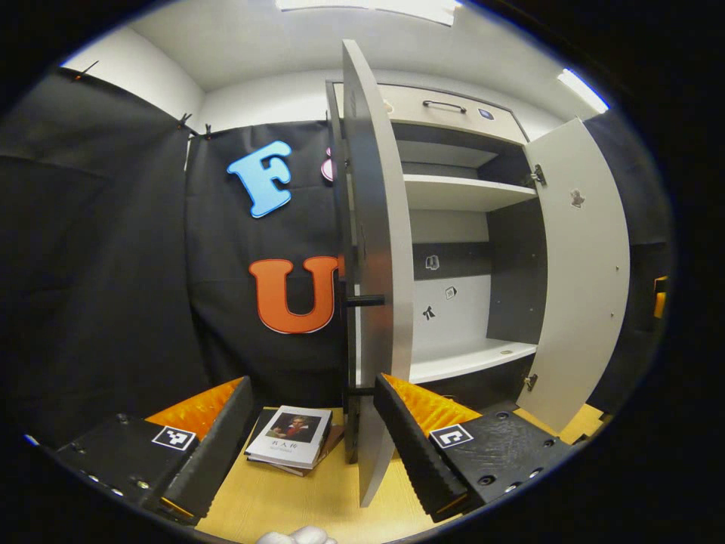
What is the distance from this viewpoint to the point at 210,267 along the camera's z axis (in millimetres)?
742

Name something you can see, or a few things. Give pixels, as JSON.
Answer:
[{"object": "light wooden floor", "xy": [282, 499]}]

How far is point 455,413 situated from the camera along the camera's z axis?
0.303ft

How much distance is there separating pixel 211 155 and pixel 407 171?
77.4cm

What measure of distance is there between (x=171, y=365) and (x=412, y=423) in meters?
0.867

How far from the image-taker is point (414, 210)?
0.636 m

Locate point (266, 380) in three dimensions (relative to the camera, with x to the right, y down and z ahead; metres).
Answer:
(-0.350, 0.478, 0.789)

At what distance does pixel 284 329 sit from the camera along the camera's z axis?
0.802m

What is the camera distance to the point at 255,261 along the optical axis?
0.783 meters

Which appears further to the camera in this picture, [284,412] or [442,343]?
[442,343]

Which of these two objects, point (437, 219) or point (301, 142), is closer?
point (437, 219)

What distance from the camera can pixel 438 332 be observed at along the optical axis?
651mm

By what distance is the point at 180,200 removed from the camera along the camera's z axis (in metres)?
0.671

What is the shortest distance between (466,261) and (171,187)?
1.024 meters

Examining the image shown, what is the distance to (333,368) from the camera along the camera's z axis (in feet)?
2.754

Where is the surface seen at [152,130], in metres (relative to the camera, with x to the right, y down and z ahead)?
(-0.690, -0.587, 0.451)

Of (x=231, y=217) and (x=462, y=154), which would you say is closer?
(x=462, y=154)

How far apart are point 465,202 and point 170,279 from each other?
0.938m
